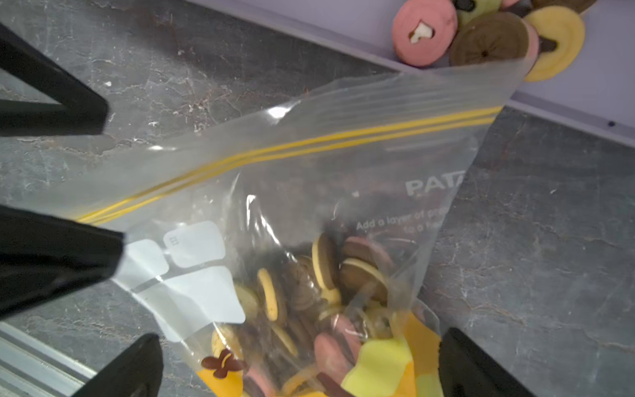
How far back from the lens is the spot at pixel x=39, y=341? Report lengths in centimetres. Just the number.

22.8

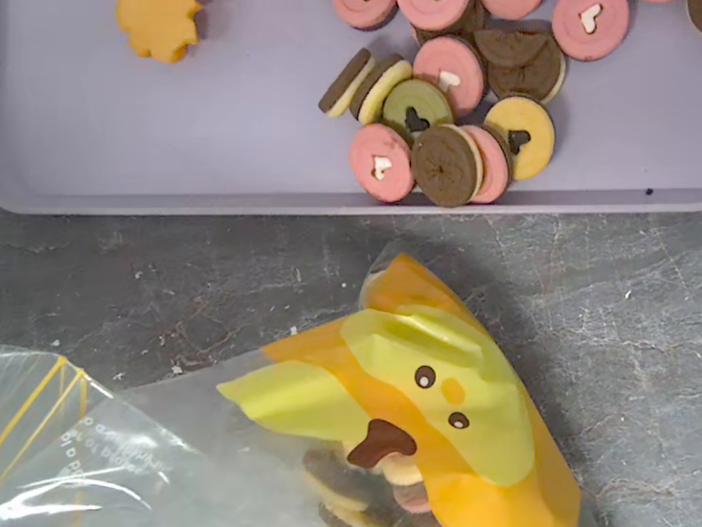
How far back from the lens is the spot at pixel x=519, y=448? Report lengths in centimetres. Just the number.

21.6

